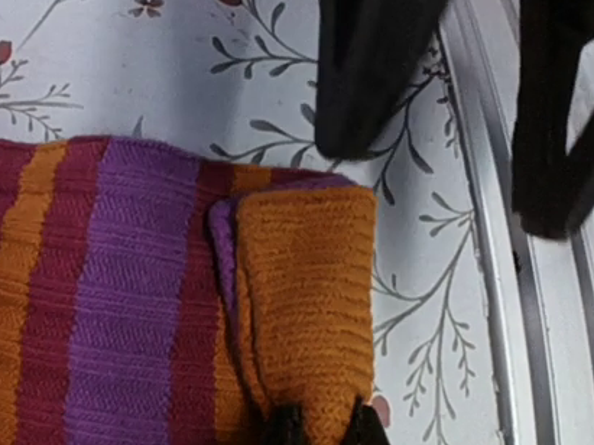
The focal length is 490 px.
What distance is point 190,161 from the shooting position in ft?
0.357

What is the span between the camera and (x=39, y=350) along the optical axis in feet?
0.282

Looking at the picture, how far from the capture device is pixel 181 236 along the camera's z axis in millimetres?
103

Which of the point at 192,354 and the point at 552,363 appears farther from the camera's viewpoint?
the point at 552,363

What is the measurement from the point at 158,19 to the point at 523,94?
10.3 cm

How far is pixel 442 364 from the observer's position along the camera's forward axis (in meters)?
0.123

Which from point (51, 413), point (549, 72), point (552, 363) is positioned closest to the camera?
point (51, 413)

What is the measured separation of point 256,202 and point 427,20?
55mm

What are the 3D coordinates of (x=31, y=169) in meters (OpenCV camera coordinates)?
(-0.058, -0.010, 0.096)

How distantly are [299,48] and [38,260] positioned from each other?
96 millimetres

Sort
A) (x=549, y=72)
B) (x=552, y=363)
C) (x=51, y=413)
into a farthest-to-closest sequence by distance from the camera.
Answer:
1. (x=552, y=363)
2. (x=549, y=72)
3. (x=51, y=413)

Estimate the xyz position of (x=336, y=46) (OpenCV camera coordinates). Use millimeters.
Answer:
(7, -30, 80)

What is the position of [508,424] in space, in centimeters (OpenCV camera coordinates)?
(5.9, 5.8, 12.3)

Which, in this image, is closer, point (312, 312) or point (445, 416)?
point (312, 312)

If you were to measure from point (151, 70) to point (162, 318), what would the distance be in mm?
68

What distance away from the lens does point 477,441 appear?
0.390 feet

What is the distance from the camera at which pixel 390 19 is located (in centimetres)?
6.3

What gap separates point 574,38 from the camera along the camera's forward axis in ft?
0.345

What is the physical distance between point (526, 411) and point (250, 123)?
0.114 metres

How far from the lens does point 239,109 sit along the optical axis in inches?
5.09

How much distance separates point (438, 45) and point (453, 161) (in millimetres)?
47

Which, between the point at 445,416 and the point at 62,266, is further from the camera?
the point at 445,416

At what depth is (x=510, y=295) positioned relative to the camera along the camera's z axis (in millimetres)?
137
